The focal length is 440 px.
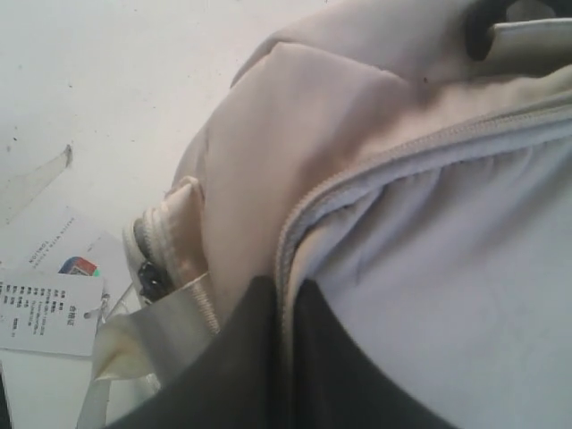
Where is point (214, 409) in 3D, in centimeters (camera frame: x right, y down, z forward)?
(-1.0, 3.0, 6.2)

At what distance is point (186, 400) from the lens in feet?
0.21

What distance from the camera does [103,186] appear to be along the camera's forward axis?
1.003 ft

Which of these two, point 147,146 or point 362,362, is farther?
point 147,146

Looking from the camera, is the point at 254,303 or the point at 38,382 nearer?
the point at 254,303

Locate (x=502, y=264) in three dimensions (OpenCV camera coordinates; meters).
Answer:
(0.078, 0.025, 0.159)

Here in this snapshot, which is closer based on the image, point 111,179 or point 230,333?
point 230,333

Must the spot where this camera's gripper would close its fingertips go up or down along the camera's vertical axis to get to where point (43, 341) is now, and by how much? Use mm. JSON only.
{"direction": "down", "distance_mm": 60}

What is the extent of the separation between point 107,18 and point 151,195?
154mm

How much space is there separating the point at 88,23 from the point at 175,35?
0.225ft

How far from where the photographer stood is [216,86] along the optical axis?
0.34 metres

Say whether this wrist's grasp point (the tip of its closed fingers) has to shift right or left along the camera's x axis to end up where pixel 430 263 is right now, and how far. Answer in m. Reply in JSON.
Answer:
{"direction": "right", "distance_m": 0.049}

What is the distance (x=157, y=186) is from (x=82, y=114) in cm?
8.0

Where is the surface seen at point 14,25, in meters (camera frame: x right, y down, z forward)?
(-0.212, -0.133, 0.348)

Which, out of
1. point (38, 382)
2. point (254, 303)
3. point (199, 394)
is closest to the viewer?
point (199, 394)

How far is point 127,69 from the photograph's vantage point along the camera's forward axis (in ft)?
1.11

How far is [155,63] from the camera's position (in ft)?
1.12

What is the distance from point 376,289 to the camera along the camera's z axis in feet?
0.47

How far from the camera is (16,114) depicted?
0.33m

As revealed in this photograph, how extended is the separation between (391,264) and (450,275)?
0.03 meters

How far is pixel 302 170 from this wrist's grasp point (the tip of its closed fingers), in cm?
4.1

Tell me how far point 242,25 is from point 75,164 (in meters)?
0.17

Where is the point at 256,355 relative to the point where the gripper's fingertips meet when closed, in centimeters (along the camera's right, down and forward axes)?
(-0.5, -0.3, -4.0)

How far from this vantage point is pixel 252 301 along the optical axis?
0.331ft

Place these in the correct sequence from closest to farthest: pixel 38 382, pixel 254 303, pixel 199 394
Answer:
pixel 199 394, pixel 254 303, pixel 38 382

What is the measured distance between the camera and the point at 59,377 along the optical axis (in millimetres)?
274

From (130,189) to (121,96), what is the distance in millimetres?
73
